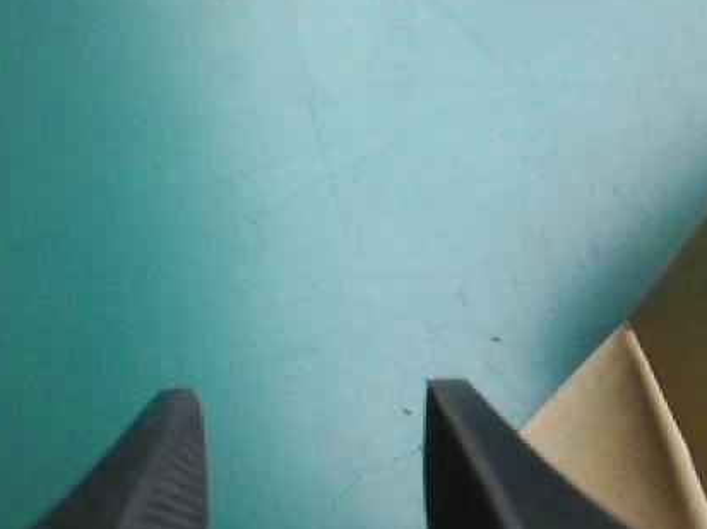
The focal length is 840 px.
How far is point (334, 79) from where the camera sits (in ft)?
1.126

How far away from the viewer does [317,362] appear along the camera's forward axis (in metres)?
0.306

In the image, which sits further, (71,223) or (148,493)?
(71,223)

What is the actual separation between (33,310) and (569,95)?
0.225 m

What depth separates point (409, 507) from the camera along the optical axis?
292mm

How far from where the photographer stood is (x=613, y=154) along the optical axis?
340 mm

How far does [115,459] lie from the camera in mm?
96

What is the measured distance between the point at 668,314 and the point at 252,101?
0.567 ft

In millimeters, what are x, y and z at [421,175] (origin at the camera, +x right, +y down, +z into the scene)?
(27, -35, 332)

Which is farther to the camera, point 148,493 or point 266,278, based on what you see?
point 266,278

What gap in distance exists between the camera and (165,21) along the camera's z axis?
347 millimetres

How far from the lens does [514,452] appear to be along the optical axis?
3.80 inches

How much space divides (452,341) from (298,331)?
5.6cm

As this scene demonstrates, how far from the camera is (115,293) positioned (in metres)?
0.309

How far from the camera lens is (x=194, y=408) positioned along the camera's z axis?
0.111m

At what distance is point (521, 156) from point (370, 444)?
0.127 m

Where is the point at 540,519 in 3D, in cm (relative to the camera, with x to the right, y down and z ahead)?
(1.7, 2.4, 8.3)

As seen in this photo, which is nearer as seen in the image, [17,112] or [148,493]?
[148,493]

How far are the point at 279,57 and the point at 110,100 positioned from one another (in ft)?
0.233

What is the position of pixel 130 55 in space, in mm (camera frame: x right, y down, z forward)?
(-91, -86, 341)

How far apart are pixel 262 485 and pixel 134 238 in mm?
102
